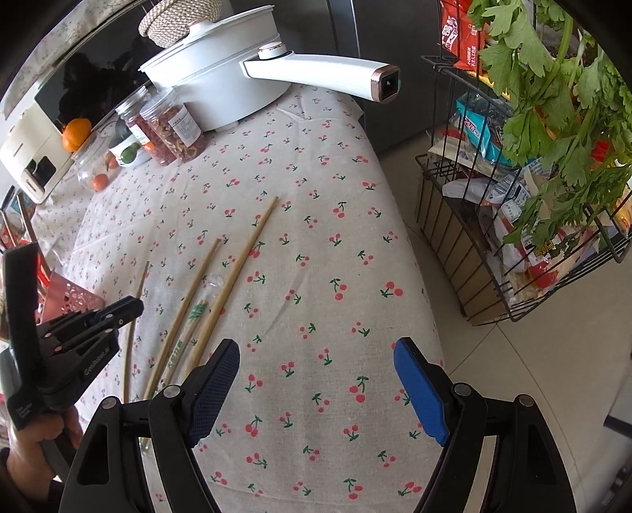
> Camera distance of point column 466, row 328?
439 millimeters
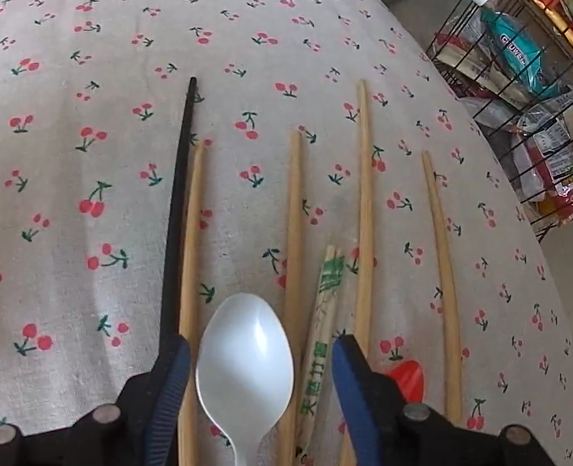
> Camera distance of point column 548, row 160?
322 millimeters
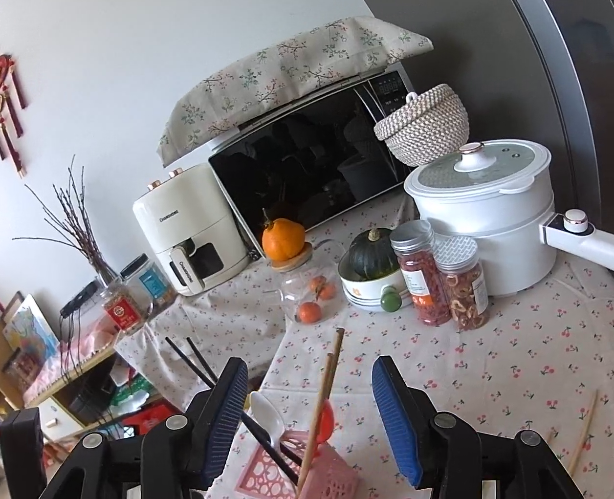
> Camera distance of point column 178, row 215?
655 millimeters
